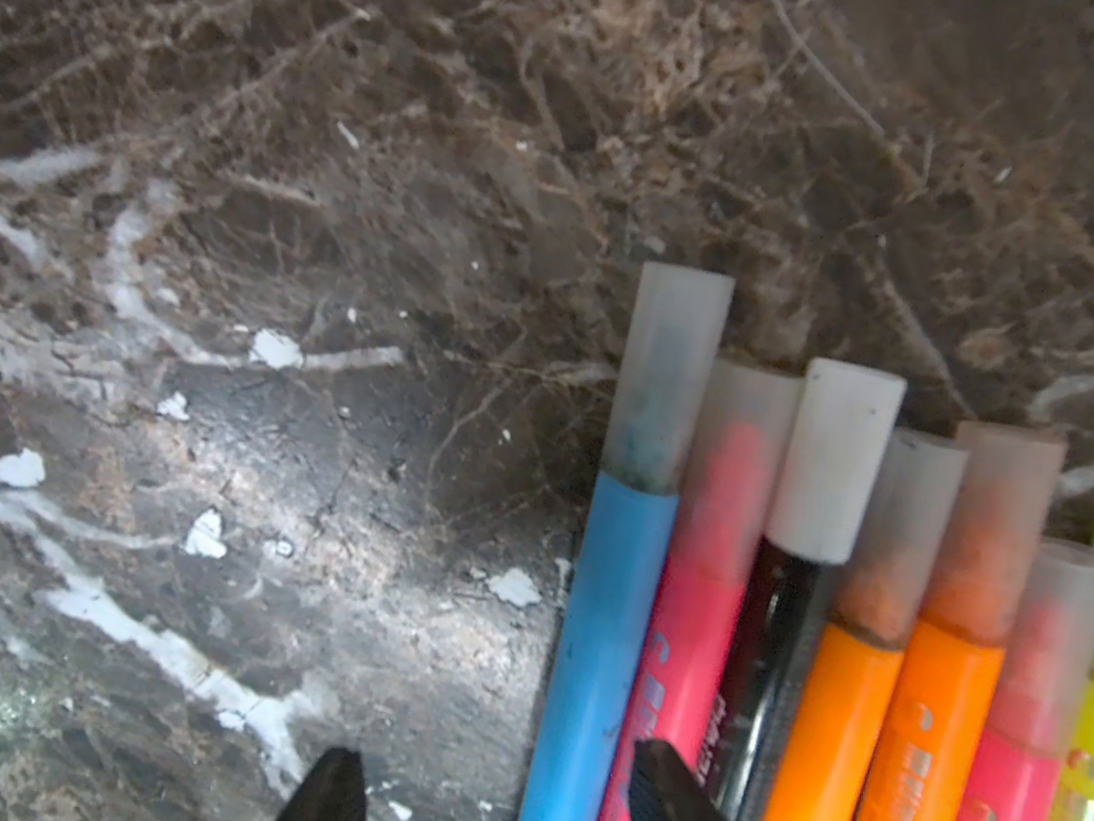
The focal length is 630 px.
**For a two-finger grasp, how wide is the translucent pen cap seen at (682, 298)?**
1.6 cm

**What distance separates the translucent pen cap seen at (682, 298) from the camera?
A) 23.4 cm
B) 11.1 cm**
B

